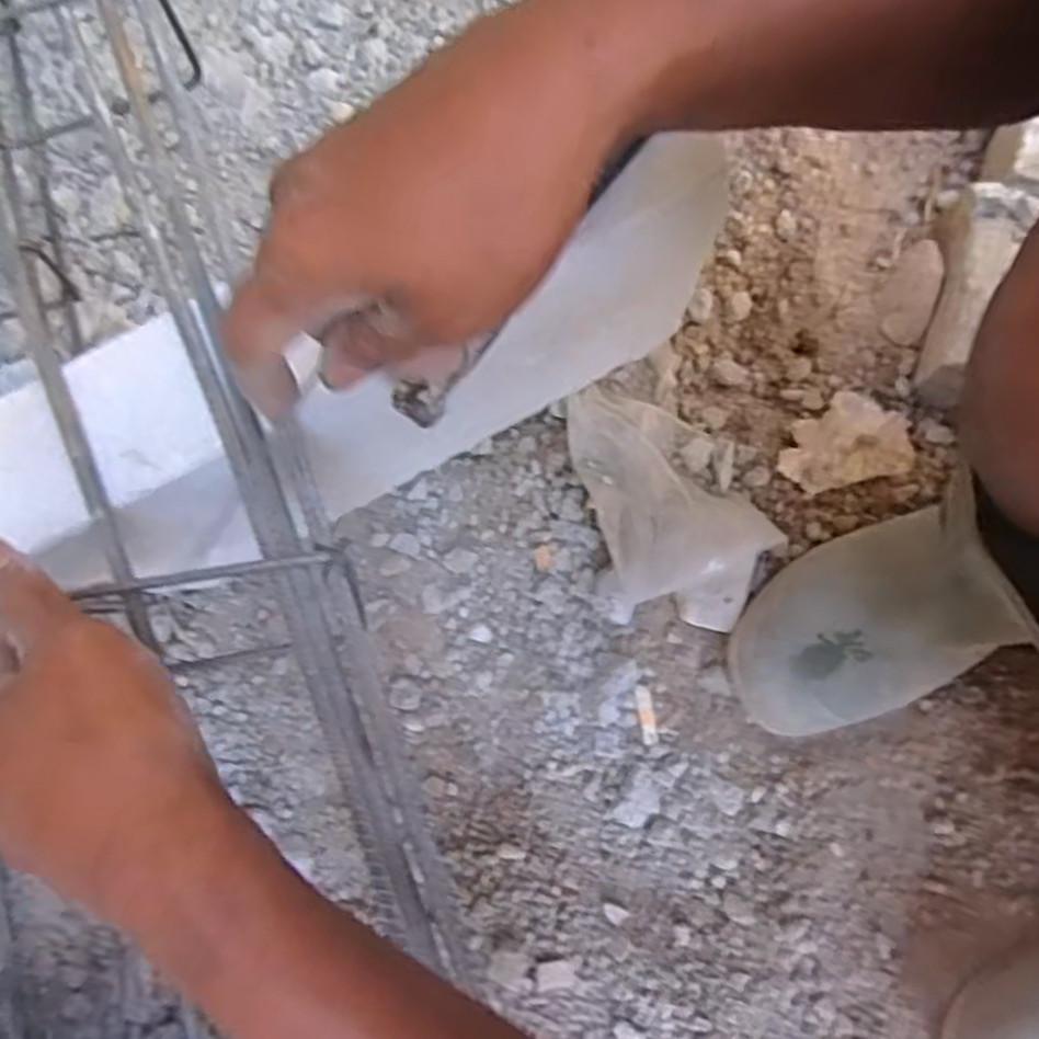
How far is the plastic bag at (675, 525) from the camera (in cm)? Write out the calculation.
Endpoints: (567, 399), (737, 620)
Physical size ≈ 18.7 cm
Size in pixels = sqrt((737 - 567)^2 + (620 - 399)^2) = 279 px
Focal length ≈ 830 px
Distance from the camera = focal length * physical size / size in pixels = 830 * 18.7 / 279 = 55.6 cm
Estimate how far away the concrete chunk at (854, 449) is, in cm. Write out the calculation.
Endpoints: (779, 455), (914, 455)
Physical size ≈ 9.4 cm
Size in pixels = 914 - 779 = 135 px
Distance from the camera = focal length * physical size / size in pixels = 830 * 9.4 / 135 = 57.8 cm
